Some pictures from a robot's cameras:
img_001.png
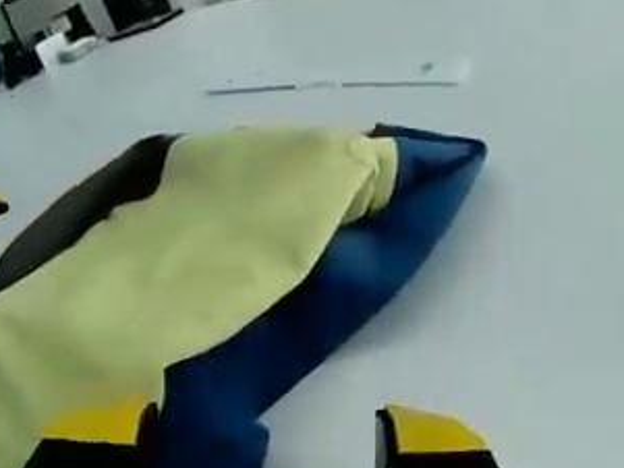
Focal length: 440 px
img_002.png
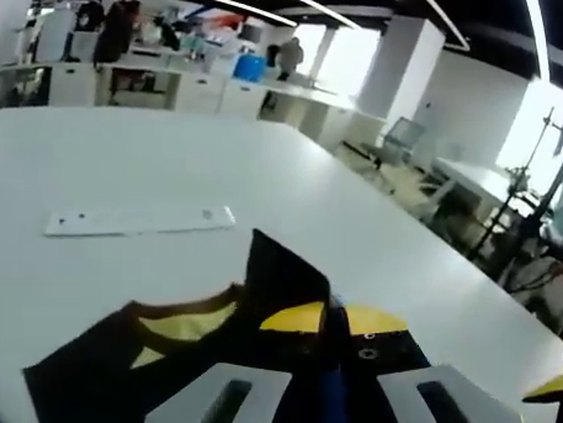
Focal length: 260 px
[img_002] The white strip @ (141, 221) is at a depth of 13.0 inches.
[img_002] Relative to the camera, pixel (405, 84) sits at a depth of 129.6 inches.
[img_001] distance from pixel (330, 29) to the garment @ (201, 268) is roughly 19.2 inches
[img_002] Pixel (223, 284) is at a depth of 11.5 inches.
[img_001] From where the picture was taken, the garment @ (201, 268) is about 7.7 inches away.
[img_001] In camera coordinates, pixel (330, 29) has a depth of 22.5 inches.
